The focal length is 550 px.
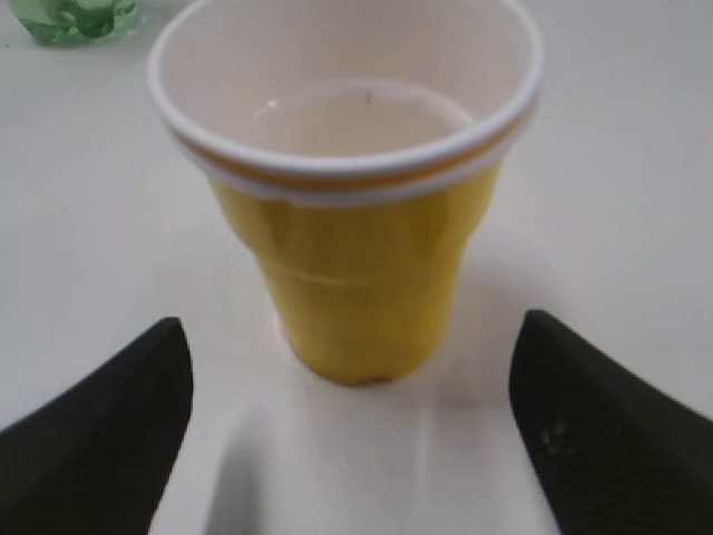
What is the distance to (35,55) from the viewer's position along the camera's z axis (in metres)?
0.278

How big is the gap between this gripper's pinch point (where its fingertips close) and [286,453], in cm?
3.5

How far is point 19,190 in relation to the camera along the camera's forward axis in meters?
0.209

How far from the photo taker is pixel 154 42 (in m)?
0.279

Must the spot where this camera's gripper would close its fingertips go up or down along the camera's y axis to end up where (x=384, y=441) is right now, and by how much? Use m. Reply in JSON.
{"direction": "down", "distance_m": 0.023}

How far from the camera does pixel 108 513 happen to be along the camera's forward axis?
84 millimetres

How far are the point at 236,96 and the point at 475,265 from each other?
0.297 ft

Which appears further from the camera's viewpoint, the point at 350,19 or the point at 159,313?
the point at 159,313

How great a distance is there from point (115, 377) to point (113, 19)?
0.811 ft

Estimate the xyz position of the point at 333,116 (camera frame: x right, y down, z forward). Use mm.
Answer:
(-6, -33, 138)

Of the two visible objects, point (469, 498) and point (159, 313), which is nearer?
point (469, 498)

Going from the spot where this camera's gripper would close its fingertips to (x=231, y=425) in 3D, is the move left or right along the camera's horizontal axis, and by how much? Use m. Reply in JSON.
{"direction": "left", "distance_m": 0.032}

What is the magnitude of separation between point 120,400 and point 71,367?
0.082 metres

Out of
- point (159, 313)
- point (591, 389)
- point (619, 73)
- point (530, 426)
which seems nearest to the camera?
point (591, 389)

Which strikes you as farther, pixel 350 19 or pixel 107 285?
pixel 107 285

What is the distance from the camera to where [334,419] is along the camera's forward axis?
0.465ft

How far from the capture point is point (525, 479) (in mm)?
130

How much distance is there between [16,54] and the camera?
280 mm

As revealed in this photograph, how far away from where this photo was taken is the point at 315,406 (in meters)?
0.144

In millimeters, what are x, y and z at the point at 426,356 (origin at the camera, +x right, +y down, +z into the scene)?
(18, 29, 147)

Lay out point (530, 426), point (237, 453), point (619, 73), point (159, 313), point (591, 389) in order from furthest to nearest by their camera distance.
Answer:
point (619, 73), point (159, 313), point (237, 453), point (530, 426), point (591, 389)

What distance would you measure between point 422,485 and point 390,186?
8.3 centimetres

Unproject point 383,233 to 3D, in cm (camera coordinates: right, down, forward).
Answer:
(0.4, -0.2, 8.9)

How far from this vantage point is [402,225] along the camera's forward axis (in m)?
0.089

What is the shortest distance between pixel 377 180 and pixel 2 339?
0.471ft

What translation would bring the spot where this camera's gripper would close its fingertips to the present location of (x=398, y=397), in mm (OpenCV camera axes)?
(12, 14, 24)
